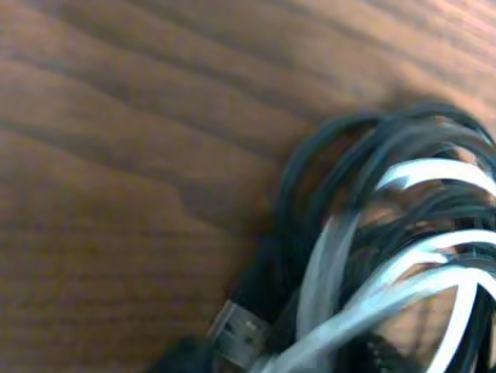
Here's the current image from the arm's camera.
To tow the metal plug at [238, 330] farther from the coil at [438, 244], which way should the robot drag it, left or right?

left

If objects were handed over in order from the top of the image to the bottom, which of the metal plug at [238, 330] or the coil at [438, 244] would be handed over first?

the coil

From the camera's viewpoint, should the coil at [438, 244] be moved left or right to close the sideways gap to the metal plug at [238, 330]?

left

